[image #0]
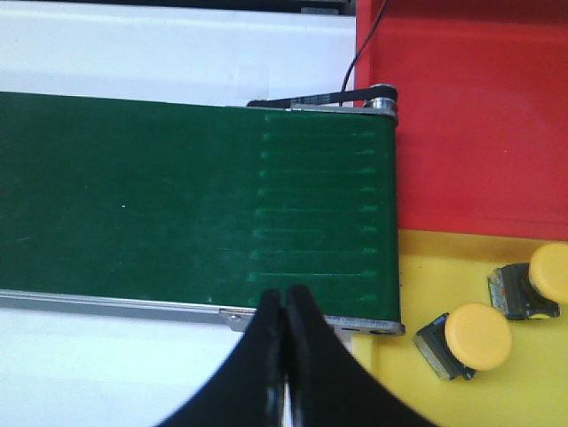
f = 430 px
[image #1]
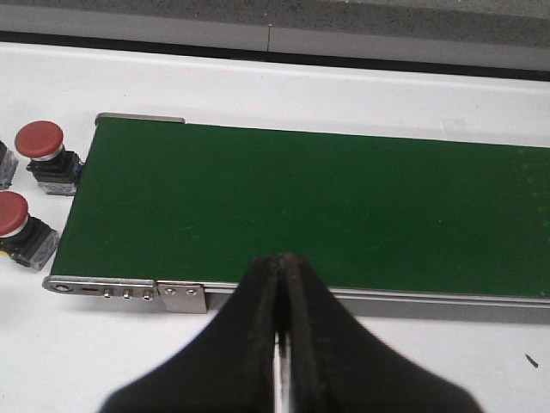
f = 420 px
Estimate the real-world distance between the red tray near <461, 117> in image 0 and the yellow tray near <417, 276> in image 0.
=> 16.0 centimeters.
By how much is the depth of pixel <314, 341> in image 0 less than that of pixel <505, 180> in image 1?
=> 29.7 centimeters.
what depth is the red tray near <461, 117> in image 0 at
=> 40.1 centimeters.
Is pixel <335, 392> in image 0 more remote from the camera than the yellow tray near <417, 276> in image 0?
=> No.
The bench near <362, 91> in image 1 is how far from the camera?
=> 52.1 centimeters.
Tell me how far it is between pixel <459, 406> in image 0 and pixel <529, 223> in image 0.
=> 14.1 centimeters.
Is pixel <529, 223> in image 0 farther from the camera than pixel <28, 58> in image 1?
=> No.
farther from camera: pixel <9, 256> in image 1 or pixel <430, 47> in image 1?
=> Pixel <430, 47> in image 1.
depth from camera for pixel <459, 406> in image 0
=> 30.3 centimeters.
